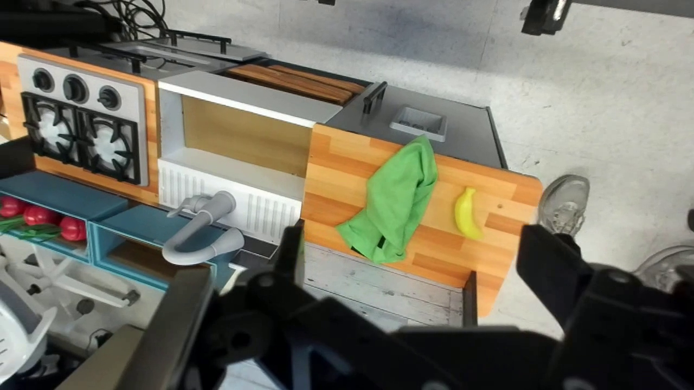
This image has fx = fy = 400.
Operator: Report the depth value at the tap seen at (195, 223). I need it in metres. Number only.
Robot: 0.713
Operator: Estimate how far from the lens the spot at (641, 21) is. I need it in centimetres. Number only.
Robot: 95.3
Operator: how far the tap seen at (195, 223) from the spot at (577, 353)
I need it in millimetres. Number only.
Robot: 709
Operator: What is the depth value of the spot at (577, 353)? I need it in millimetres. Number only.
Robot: 80
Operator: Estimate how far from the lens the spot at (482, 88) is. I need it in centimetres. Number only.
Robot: 110.4
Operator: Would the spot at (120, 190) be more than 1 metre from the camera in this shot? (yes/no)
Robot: No
